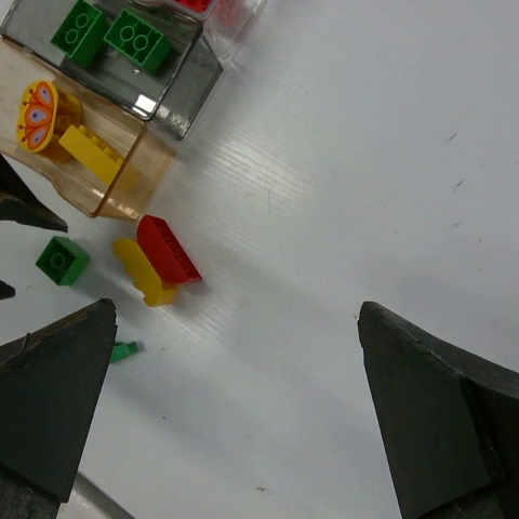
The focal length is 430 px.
**Question:** Would taping a card over the right half of the image leave the yellow lego seen at 92,151 mostly uncovered?
**Answer:** Yes

**Question:** Would a gripper entering from the right border of the photo reach the amber container seen at 60,130 sooner than one entering from the left border?
**Answer:** No

**Question:** Is the yellow lego seen at 92,151 neither right of the centre nor in the exact middle of the photo?
**Answer:** Yes

